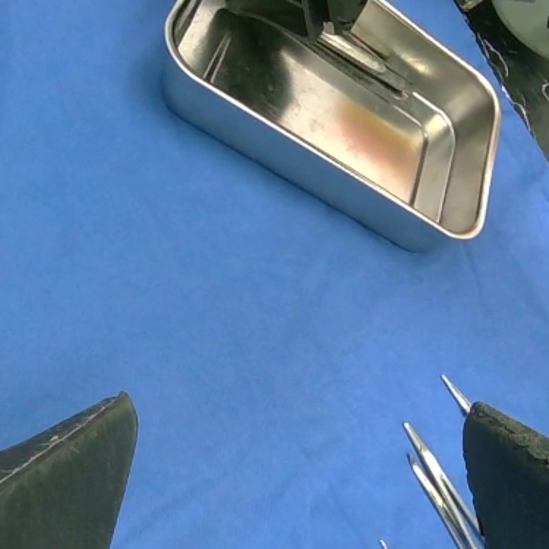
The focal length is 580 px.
Query: What's the distance to the blue cloth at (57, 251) from the camera position? Reply in plain English.
Result: It's roughly 30.1 centimeters from the lens.
Query: how far is the blue cloth off the gripper centerline, left or right? Reply in plain English.
Result: That's 12.8 centimeters to the left.
